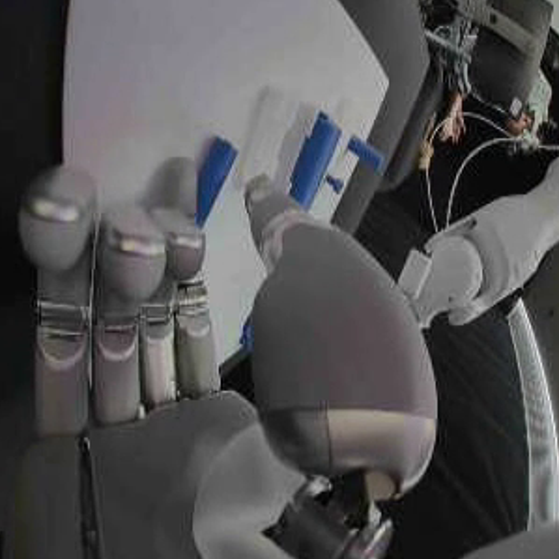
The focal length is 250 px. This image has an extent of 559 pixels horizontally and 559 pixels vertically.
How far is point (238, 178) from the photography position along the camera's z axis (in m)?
0.17

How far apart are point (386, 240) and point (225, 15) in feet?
6.79

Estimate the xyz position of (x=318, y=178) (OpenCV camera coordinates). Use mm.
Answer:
(32, -61, 189)

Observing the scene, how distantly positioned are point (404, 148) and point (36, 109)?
155.1 centimetres

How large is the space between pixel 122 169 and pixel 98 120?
0.02 meters

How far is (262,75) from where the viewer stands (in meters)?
0.13

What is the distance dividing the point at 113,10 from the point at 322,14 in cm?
14.1

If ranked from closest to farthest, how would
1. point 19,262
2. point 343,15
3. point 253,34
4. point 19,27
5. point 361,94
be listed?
point 19,27
point 19,262
point 253,34
point 343,15
point 361,94

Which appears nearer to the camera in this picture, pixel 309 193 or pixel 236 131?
pixel 236 131

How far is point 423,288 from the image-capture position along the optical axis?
35.4 cm

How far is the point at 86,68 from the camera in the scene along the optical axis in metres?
0.06

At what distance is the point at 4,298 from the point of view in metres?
0.08

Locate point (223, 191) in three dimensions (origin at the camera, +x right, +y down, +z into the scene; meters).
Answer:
(-0.036, -0.047, 0.160)

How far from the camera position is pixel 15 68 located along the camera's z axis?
0.131 feet

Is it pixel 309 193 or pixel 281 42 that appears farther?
pixel 309 193

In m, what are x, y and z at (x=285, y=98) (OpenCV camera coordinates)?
(0.008, -0.099, 0.156)

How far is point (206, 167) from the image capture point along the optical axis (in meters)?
0.13

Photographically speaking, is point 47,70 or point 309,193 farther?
point 309,193

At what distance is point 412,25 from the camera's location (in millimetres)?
282

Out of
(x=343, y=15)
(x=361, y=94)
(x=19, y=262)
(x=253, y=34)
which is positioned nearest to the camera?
(x=19, y=262)

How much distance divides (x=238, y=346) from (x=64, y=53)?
37.7cm

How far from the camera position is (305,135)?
0.658 feet

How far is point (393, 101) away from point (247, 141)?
0.38m
